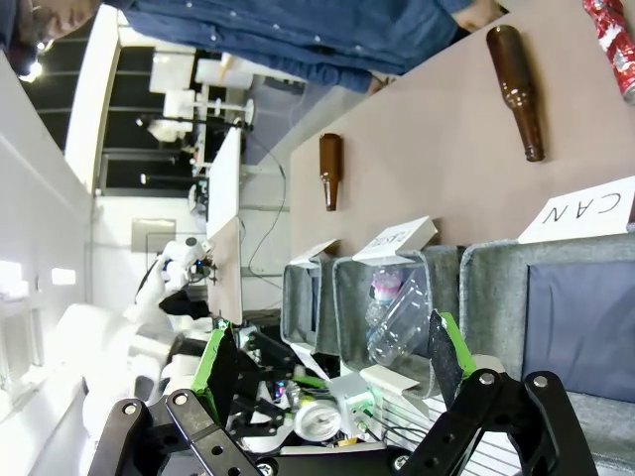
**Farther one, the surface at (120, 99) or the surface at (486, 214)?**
surface at (120, 99)

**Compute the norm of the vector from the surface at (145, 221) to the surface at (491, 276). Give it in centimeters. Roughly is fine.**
446

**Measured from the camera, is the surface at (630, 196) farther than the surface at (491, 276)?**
No

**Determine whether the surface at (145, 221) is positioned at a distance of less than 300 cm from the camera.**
No

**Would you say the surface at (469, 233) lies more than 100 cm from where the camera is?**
No

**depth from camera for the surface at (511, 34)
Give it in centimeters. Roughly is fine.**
40

